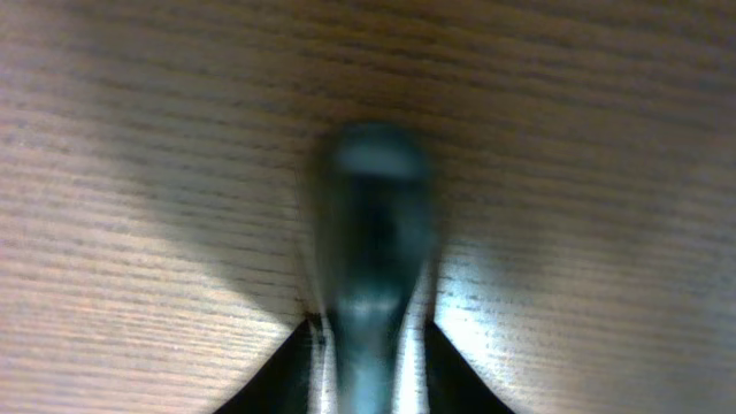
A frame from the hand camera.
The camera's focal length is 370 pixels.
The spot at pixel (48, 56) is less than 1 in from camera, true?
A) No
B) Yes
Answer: A)
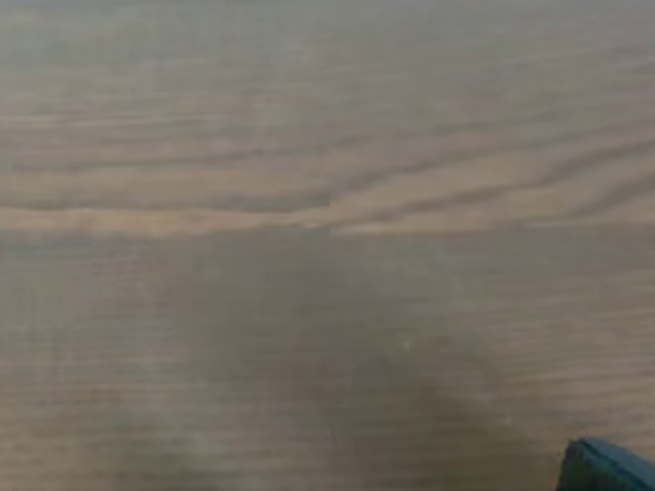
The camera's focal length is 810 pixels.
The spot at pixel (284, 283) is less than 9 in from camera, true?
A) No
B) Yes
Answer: A)
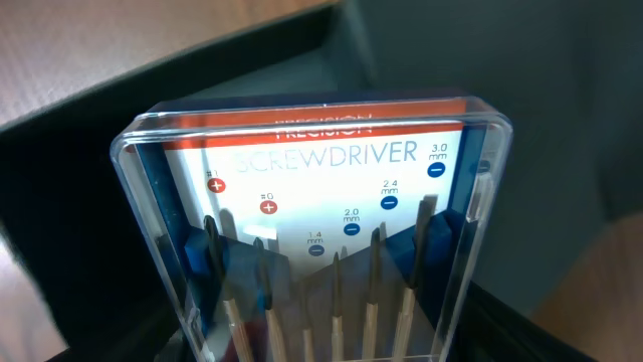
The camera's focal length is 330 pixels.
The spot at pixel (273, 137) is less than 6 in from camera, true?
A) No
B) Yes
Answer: B)
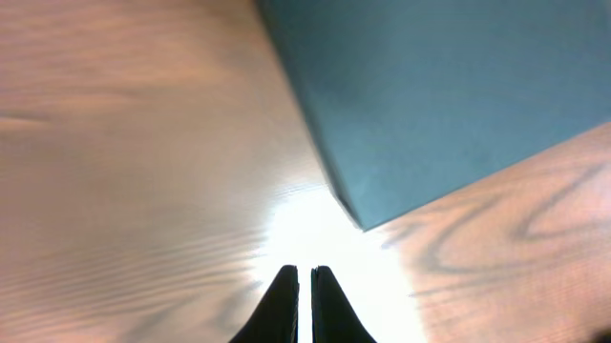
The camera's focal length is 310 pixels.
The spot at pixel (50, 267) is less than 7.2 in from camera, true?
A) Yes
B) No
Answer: B)
